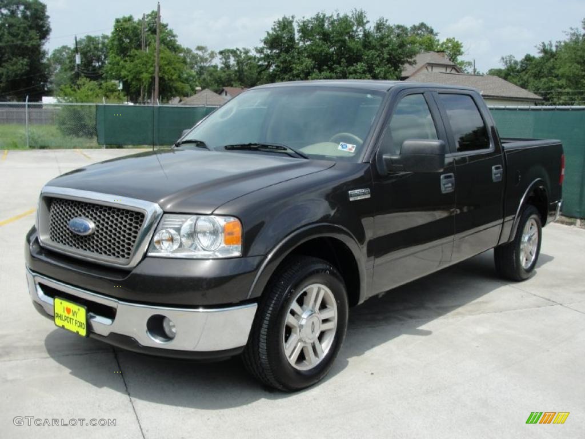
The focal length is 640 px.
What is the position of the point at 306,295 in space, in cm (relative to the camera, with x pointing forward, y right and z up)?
(380, 8, -45)

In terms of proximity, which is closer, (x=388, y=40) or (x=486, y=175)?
(x=486, y=175)

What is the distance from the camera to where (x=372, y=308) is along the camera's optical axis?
5.56m

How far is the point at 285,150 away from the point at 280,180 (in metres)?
0.69

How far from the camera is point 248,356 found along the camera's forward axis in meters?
3.59

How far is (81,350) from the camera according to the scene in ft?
14.4

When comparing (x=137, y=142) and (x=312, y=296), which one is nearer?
(x=312, y=296)

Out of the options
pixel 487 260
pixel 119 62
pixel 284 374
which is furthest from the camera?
pixel 119 62

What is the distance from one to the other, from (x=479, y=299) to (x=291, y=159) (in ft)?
8.95

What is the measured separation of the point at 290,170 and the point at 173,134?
2313 centimetres

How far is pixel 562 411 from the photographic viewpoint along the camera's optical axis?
3.80m

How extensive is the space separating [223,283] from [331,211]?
928 mm

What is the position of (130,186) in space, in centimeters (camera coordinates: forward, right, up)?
(365, -93, 19)

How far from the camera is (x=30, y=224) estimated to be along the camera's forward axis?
855 cm

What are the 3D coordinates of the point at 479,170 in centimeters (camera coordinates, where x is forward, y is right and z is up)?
(541, 159, 42)

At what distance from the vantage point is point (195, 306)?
3.28 m

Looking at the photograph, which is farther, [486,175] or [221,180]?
[486,175]

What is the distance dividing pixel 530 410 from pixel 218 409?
1.84 metres

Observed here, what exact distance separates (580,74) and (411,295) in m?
50.8

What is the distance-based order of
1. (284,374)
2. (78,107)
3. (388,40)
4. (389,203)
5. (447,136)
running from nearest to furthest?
1. (284,374)
2. (389,203)
3. (447,136)
4. (78,107)
5. (388,40)

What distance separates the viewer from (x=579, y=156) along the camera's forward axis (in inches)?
388

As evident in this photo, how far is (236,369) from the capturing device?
416cm

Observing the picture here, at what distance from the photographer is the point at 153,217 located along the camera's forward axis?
11.0 feet
